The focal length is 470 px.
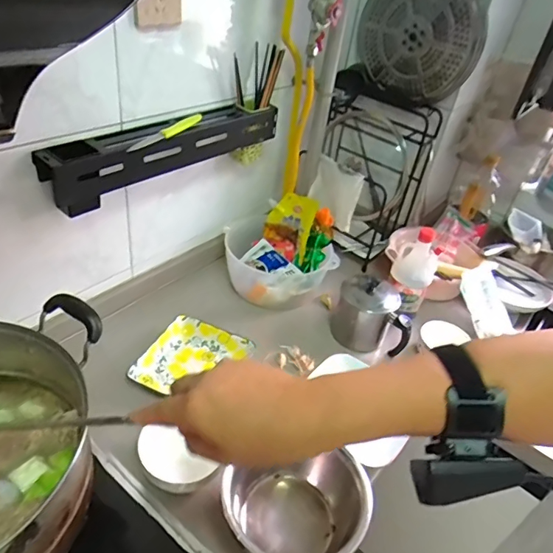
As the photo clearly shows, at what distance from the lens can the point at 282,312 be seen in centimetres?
101.1

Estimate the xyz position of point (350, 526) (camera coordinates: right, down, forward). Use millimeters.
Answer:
(103, 349, 649)

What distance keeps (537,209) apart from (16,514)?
1.347 m

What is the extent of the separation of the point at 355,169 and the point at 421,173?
0.174 metres

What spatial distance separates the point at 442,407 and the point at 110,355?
75.1 cm

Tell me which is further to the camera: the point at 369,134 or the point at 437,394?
the point at 369,134

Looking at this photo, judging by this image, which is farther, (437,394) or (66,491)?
(66,491)

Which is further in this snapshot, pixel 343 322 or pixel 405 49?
pixel 405 49

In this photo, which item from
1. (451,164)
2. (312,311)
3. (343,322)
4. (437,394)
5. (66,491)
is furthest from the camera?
(451,164)

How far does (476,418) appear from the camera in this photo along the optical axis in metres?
0.300

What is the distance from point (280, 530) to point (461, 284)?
64.7 centimetres

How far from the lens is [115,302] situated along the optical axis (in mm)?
963

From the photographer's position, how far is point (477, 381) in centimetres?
30.7

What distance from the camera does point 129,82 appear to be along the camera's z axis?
0.748 m

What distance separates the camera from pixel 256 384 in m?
0.314

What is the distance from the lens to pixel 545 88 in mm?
654

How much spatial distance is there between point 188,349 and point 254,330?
7.26 inches

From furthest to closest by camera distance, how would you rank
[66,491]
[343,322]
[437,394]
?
[343,322], [66,491], [437,394]

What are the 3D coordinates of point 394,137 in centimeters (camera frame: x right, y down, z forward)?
(27.8, -32.9, 110.1)

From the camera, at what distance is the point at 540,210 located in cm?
127.4

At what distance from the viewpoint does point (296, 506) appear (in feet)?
2.219

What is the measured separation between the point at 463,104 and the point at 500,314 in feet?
1.628

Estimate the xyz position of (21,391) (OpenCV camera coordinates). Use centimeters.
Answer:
(-34.1, 15.4, 62.1)
